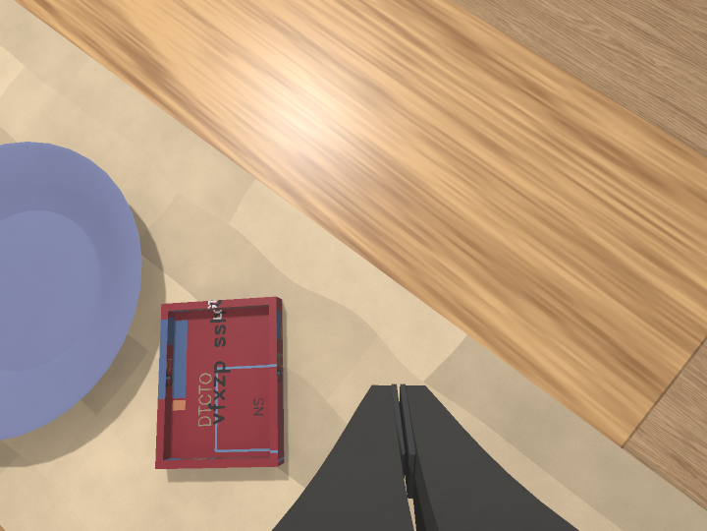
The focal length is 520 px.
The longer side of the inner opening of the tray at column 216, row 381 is 88 mm.
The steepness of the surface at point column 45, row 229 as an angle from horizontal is 0 deg.
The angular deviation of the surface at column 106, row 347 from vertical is 58 deg.
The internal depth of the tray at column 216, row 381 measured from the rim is 8 mm.
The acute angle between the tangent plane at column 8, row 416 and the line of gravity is 59 deg.
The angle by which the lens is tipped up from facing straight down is 14 deg.
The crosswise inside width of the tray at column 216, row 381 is 64 mm.
